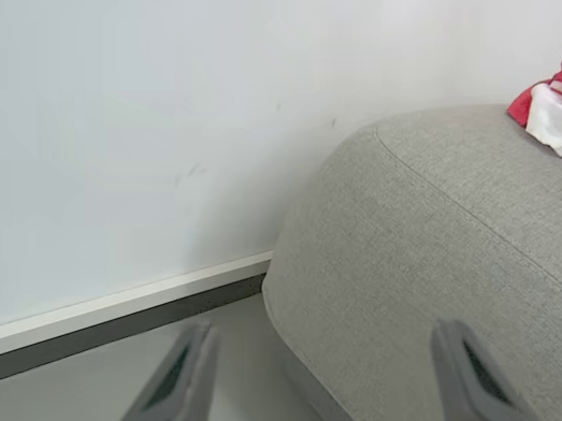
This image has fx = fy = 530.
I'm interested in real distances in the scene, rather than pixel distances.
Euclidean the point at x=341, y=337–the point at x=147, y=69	0.278m
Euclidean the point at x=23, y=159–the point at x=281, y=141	0.268m
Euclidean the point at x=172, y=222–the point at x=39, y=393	0.221m
